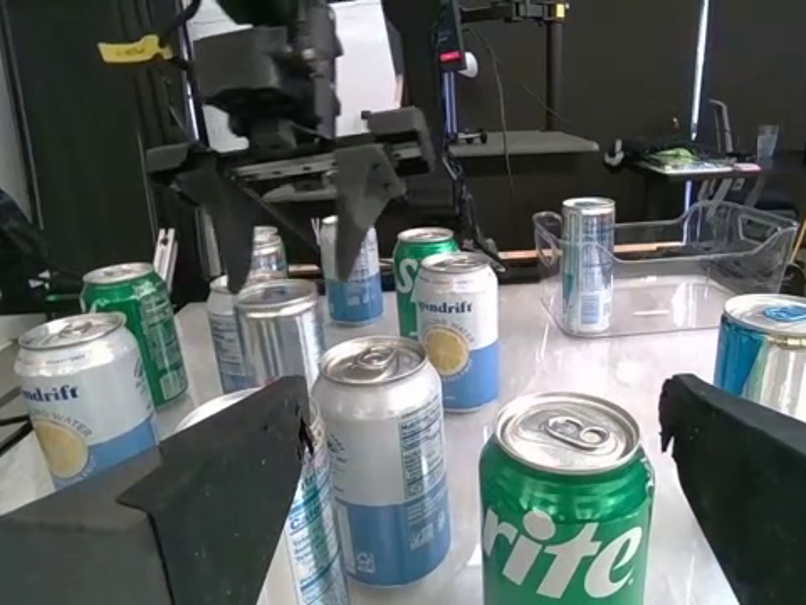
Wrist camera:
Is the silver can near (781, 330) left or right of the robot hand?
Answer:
Pretty sure it's right.
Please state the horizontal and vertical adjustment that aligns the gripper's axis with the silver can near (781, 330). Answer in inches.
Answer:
Go 6.1 inches to the right and 1.9 inches down.
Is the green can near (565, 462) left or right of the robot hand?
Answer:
Pretty sure it's right.
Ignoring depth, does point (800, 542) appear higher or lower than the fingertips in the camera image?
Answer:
Point (800, 542) is lower in the camera image.
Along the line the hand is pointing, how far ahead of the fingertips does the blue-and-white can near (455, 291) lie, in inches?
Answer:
11.4 inches.
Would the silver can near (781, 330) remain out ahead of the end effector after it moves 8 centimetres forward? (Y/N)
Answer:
Y.
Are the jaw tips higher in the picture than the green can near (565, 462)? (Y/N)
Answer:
Y.
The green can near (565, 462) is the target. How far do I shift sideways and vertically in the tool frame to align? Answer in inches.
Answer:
In the gripper frame, pointing the fingers straight at the green can near (565, 462) calls for a shift of 1.2 inches to the right and 2.3 inches down.
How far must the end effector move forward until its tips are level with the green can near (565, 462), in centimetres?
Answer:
Something like 5.8 centimetres.
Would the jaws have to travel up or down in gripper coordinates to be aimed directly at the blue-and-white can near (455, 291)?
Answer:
It's down.
